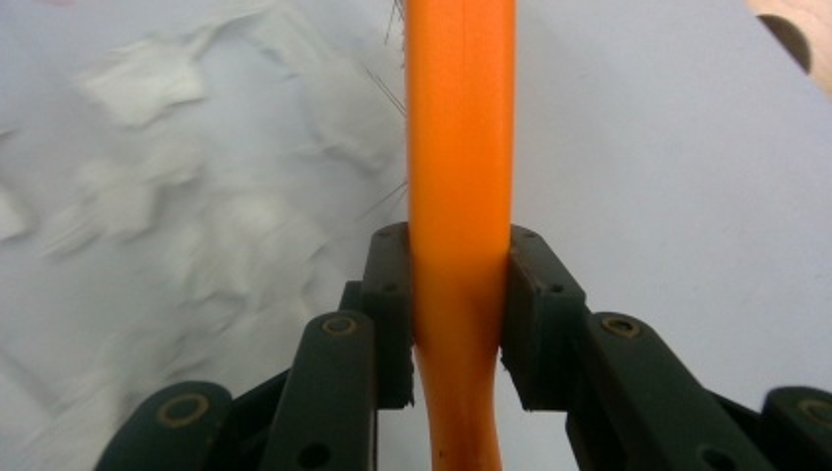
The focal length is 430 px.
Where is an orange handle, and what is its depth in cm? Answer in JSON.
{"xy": [458, 30], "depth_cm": 8.0}
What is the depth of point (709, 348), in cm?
20.4
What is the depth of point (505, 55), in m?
0.08
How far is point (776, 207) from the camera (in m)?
0.21
